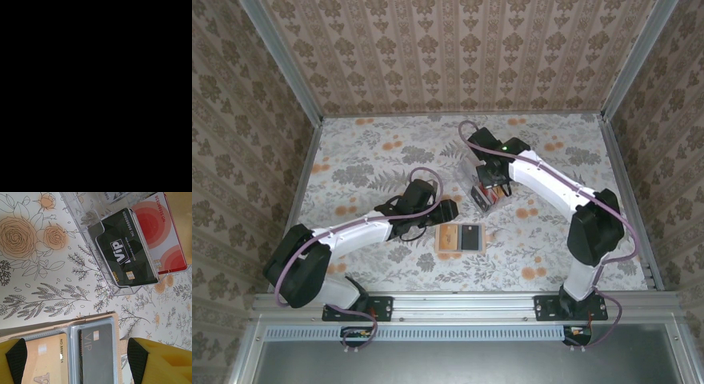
- L/R offset to the red card seen at (160, 228) from the tips?
- Taken left-right from the claw, the red card seen at (160, 228) is located 9.2 cm to the right.
- L/R offset to the dark grey card seen at (96, 356) from the tips?
- Taken left-right from the claw, the dark grey card seen at (96, 356) is located 2.5 cm to the right.
- L/R offset to the black card seen at (126, 252) from the tips?
- Taken left-right from the claw, the black card seen at (126, 252) is located 5.9 cm to the right.
- L/R offset to the orange-tan card seen at (44, 360) from the tips?
- Taken left-right from the claw, the orange-tan card seen at (44, 360) is located 3.0 cm to the left.
- Compute the depth of the red card seen at (160, 228) in camera coordinates.
- Seen from the camera, the red card seen at (160, 228) lies at a depth of 16.8 cm.
- how far is the dark grey card seen at (96, 356) in front of gripper along the direction its pointing
- Ignoring sideways offset, the dark grey card seen at (96, 356) is ahead of the fingertips along the tool axis by 6.2 cm.
- Work out how far the black card seen at (126, 252) is from the camera's viewpoint.
- The distance between the lens and the black card seen at (126, 252) is 17.9 cm.
- Compute the up-down displacement of the black card seen at (126, 252) from the gripper's pointing axis in the tool frame.
- On the wrist cam picture, the black card seen at (126, 252) is away from where the fingers aim, vertically, by 3.1 cm up.
